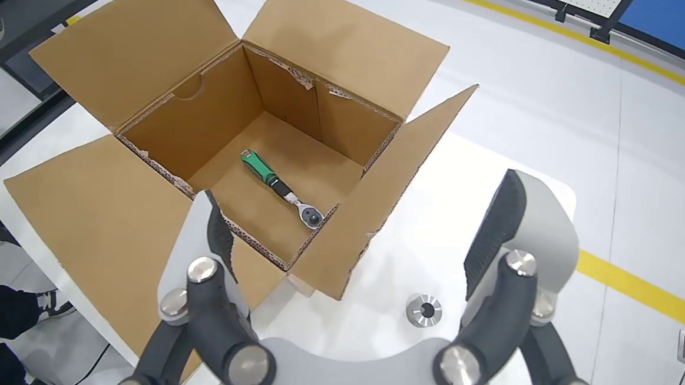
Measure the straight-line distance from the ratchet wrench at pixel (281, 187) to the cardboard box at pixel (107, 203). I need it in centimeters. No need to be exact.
They're about 23 cm apart.
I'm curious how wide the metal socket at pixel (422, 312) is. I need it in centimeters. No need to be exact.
Around 5 cm, I'd say.
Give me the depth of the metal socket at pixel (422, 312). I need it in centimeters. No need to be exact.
Looks like 40 cm.
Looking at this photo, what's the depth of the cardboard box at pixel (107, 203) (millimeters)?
Looks like 289 mm.
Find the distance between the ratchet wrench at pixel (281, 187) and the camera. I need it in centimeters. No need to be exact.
I'd say 47 cm.
